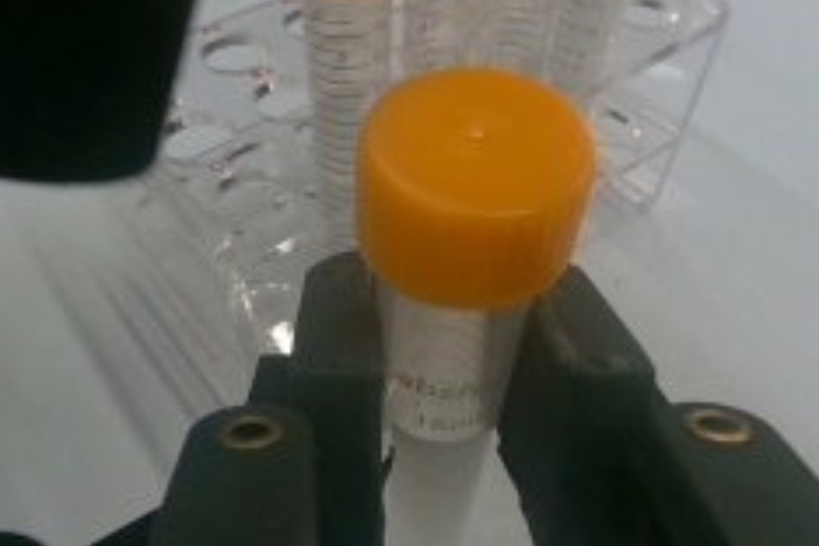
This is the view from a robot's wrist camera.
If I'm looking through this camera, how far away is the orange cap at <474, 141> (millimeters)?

58

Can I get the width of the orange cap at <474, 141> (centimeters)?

1.7

